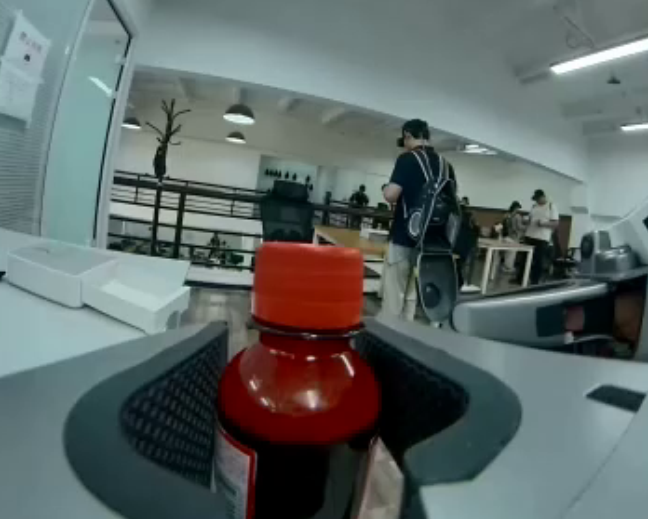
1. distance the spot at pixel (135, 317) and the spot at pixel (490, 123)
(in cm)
Somewhere around 443.4 centimeters.
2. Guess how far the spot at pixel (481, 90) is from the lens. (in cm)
Estimated at 321.3 centimeters.
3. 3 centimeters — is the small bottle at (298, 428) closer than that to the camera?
no
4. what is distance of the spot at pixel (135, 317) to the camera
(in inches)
20.9 inches.
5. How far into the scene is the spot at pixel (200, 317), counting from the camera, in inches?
That's 82.3 inches.
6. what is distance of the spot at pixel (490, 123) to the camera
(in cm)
About 339.0 centimeters from the camera.
